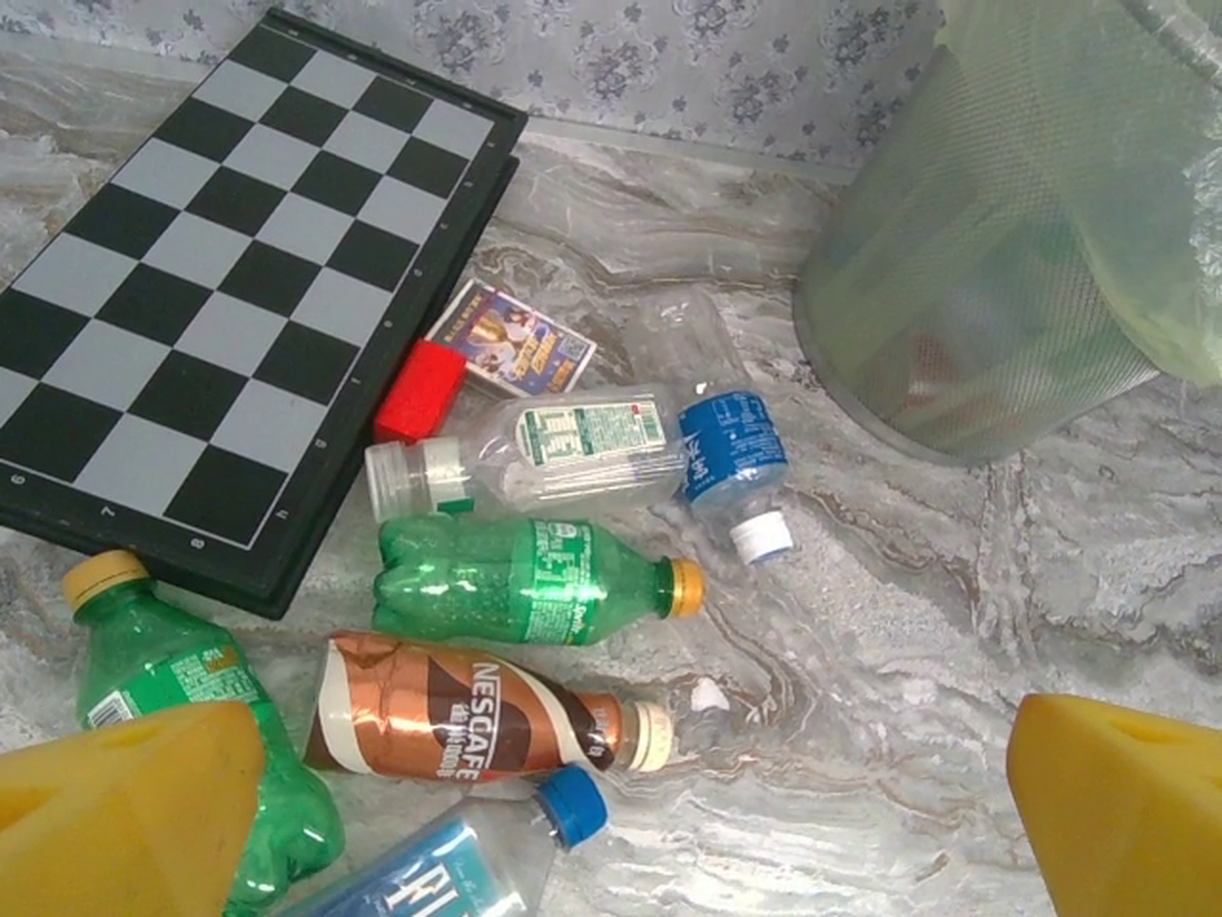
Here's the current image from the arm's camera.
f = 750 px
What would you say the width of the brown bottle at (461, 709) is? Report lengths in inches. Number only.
2.0
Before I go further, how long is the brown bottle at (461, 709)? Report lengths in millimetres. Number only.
161
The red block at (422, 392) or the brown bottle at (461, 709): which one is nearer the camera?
brown bottle
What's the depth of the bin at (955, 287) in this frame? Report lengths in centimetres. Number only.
40.0
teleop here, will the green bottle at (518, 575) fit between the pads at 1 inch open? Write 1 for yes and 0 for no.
0
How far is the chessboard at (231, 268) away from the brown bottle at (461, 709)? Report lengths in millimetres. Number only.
262
